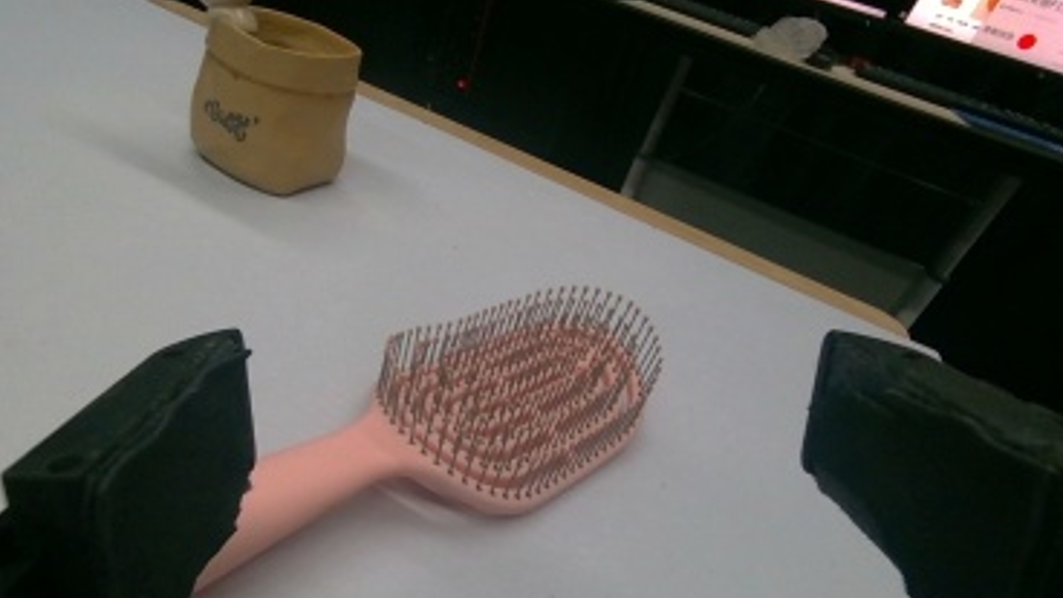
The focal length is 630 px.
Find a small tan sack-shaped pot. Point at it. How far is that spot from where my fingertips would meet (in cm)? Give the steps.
Where the fingertips would meet: pixel (522, 351), depth ~ 11.2 cm
Small tan sack-shaped pot: pixel (281, 73), depth ~ 30.0 cm
Ahead = object depth - fingertip depth = 30.0 - 11.2 = 18.8 cm
Right of the fingertips ~ -10.0 cm
Down from the fingertips ~ -12.2 cm
Straight-line distance = sqrt(ahead**2 + right**2 + down**2) = sqrt(18.8**2 + (-10.0)**2 + (-12.2)**2) = 24.5 cm
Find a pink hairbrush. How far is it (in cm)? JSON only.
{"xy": [512, 385], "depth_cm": 23.8}
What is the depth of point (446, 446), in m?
0.20
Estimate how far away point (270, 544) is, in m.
0.16
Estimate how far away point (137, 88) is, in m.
0.41
